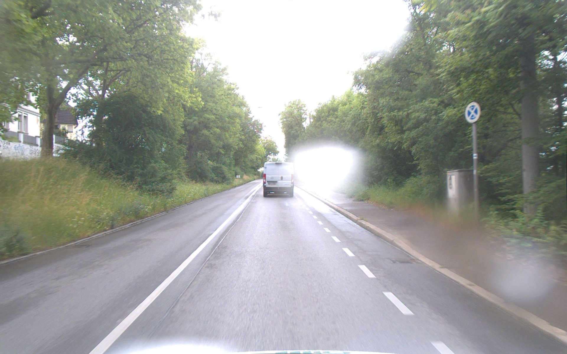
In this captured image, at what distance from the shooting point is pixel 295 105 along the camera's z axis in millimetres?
75559

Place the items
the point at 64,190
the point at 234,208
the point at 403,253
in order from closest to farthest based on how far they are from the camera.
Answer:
the point at 403,253, the point at 64,190, the point at 234,208

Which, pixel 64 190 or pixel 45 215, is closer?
pixel 45 215

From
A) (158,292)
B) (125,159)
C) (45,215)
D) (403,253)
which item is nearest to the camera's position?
(158,292)

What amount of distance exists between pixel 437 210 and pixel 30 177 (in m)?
13.2

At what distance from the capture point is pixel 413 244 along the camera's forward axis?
10.6 metres

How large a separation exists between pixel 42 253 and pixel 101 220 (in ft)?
14.4

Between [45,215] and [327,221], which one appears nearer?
[45,215]

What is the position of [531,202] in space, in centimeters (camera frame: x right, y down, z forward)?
(493, 54, 964)

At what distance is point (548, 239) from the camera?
24.9 feet

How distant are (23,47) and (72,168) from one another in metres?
12.4

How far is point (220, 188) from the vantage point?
151 ft

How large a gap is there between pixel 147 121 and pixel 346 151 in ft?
50.0

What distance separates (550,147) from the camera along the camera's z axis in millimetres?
9757

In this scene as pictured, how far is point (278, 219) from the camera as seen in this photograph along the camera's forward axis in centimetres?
1698

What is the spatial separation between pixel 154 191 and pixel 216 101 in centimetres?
2316

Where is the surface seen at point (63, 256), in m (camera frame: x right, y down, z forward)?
(-4.69, 1.64, 9.94)

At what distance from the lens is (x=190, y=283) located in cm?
693

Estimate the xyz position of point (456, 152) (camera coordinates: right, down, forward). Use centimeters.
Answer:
(519, -64, 1467)

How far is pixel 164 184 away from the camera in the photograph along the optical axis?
24363mm

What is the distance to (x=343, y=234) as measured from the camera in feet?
42.9

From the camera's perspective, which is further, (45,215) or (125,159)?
(125,159)

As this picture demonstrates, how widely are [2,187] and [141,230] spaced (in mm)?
3999
